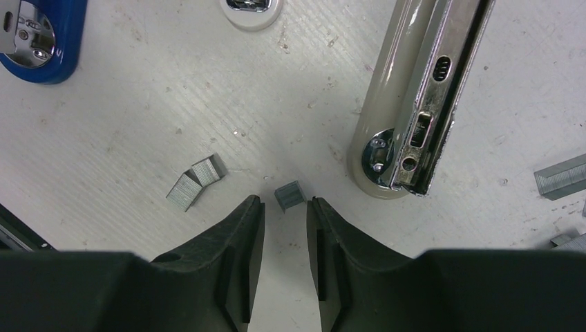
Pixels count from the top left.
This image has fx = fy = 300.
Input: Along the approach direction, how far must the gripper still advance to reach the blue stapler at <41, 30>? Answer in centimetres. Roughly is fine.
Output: 5 centimetres
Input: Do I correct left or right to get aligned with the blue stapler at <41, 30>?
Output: left
